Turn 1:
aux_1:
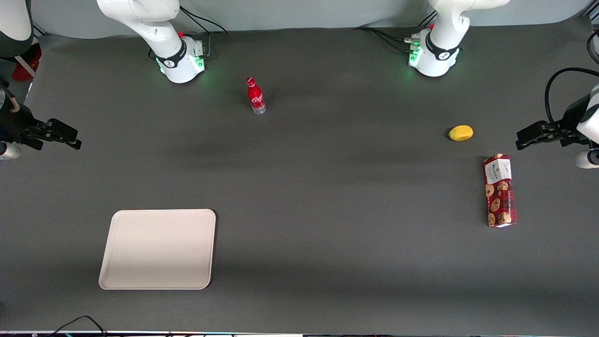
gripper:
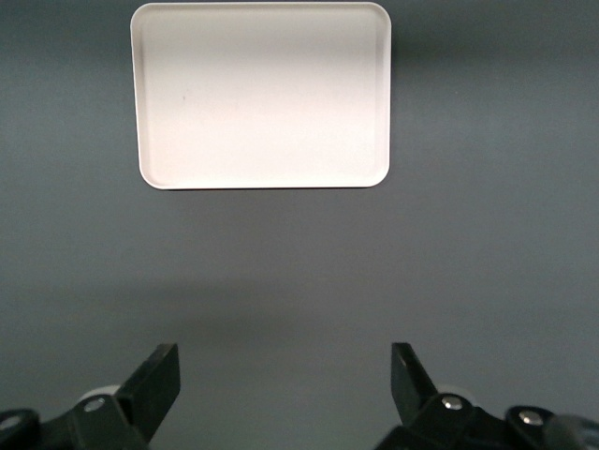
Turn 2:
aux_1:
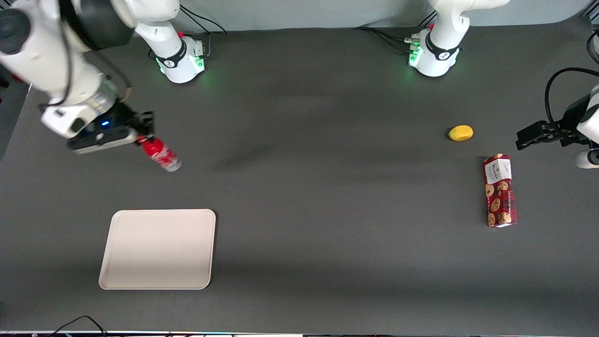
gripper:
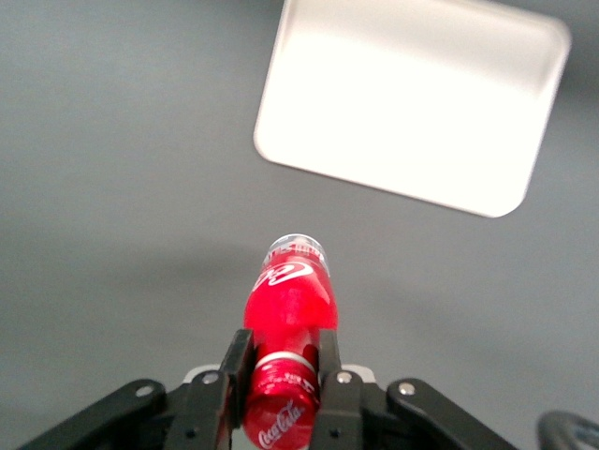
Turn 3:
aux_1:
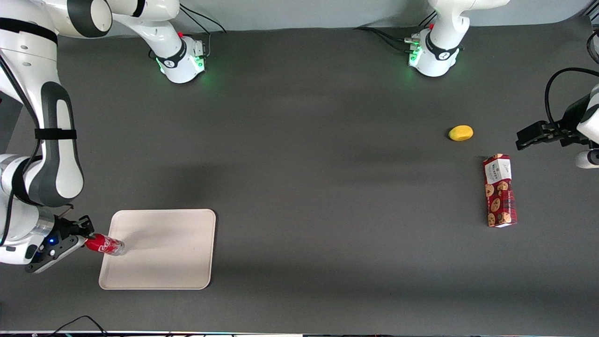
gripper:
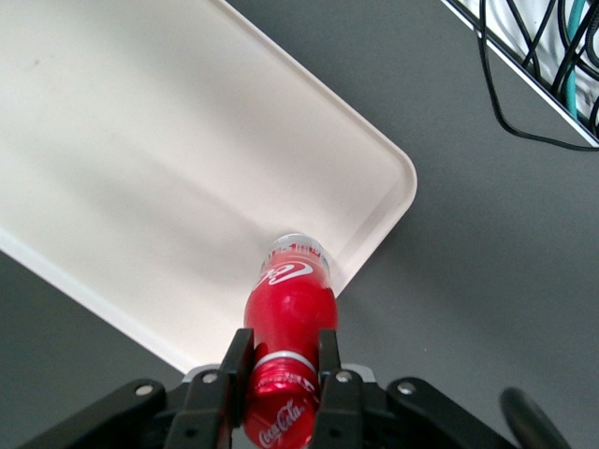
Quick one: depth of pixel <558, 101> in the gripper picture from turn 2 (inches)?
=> Around 19.0 inches
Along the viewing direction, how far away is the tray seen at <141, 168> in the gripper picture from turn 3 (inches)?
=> Around 11.4 inches
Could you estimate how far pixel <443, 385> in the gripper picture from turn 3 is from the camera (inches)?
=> Around 13.1 inches
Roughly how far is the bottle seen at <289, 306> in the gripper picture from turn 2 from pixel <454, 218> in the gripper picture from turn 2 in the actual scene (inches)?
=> Around 16.1 inches
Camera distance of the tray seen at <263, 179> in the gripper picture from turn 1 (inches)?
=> Around 21.5 inches
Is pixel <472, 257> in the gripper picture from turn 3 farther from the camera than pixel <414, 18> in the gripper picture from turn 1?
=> No
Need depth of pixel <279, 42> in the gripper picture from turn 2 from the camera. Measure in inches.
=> Around 18.6 inches
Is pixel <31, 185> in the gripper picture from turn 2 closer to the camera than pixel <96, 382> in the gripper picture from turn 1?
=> Yes
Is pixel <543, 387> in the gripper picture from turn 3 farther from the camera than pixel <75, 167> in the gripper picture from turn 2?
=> No
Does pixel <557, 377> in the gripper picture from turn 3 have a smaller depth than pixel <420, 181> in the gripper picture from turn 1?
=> Yes
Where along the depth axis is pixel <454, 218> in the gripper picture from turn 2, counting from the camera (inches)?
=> Around 19.8 inches
